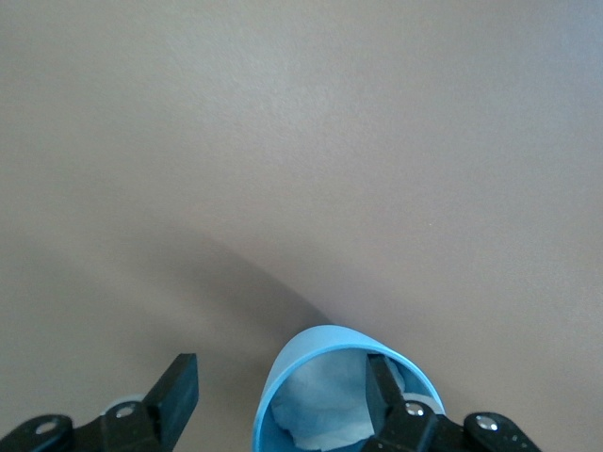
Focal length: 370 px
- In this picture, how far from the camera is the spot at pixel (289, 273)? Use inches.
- 9.5in
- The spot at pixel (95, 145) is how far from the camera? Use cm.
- 22.7cm
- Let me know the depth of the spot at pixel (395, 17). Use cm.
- 22.4cm
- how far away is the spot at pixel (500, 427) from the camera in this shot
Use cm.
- 9.8cm
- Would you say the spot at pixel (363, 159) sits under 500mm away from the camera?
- yes
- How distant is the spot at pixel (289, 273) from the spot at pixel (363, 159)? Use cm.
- 8.8cm
